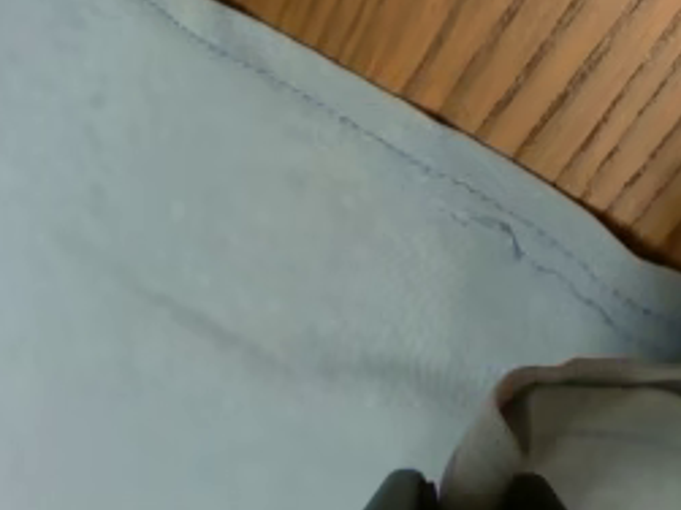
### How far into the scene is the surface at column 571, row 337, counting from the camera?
0.169 metres

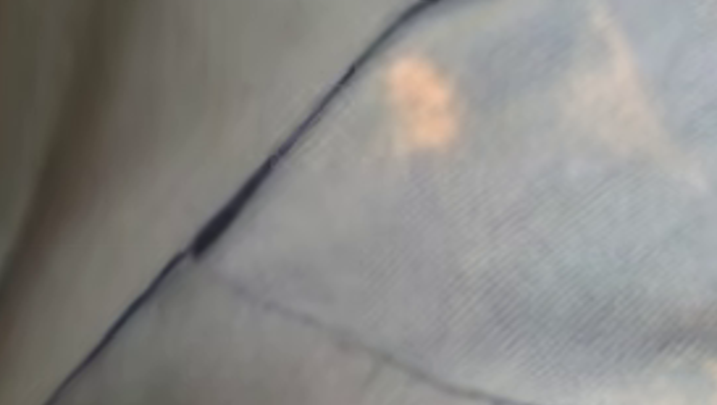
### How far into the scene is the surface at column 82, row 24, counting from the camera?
0.081 metres

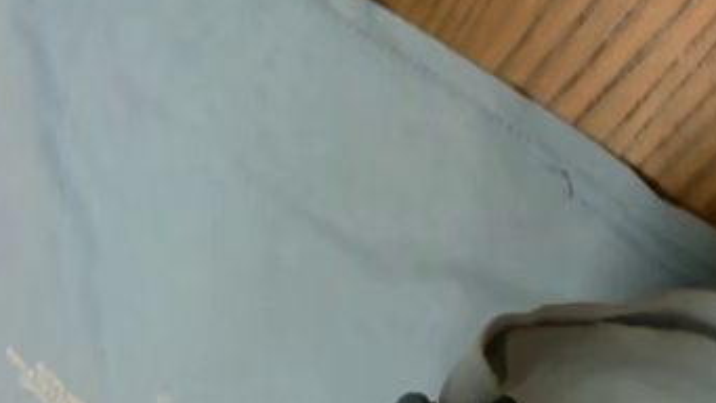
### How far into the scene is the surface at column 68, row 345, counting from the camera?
0.341 metres

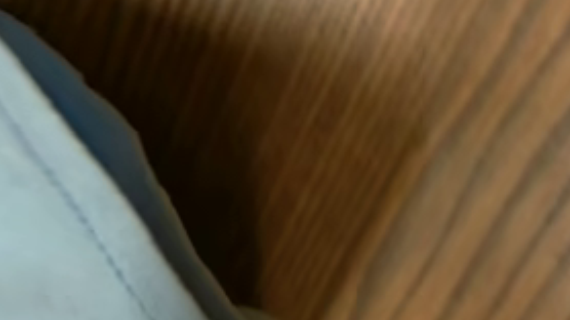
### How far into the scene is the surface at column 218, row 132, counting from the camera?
0.188 metres

